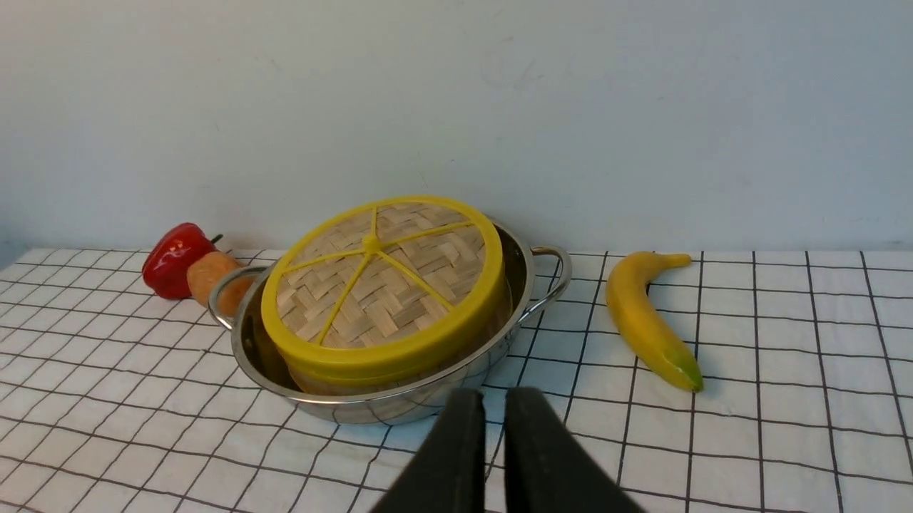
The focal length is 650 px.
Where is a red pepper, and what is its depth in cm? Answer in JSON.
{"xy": [185, 244], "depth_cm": 76.1}
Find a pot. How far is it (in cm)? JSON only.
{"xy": [397, 405], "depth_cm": 50.3}
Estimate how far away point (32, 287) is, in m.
0.90
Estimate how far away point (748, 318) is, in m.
0.58
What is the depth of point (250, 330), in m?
0.60
